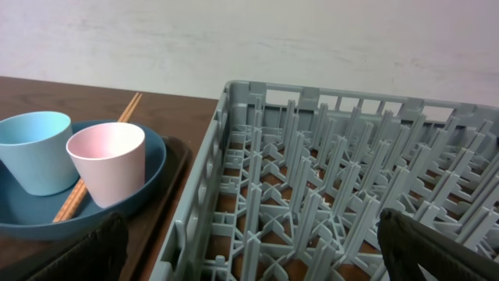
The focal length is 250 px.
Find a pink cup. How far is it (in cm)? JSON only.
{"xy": [106, 147], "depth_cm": 30.6}
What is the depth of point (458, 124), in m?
0.47
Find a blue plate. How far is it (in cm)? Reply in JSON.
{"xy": [28, 211], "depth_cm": 28.5}
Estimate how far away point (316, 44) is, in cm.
54.2
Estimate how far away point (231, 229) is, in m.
0.28
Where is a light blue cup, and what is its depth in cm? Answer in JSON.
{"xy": [35, 132], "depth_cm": 31.1}
